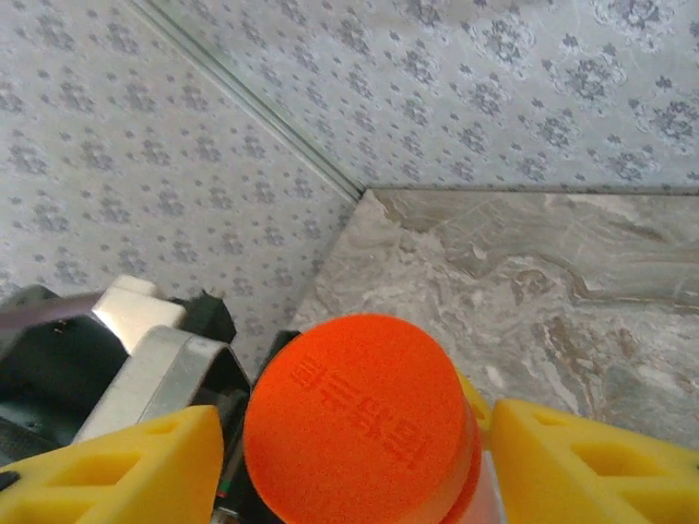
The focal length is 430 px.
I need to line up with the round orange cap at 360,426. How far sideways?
0.001 m right.
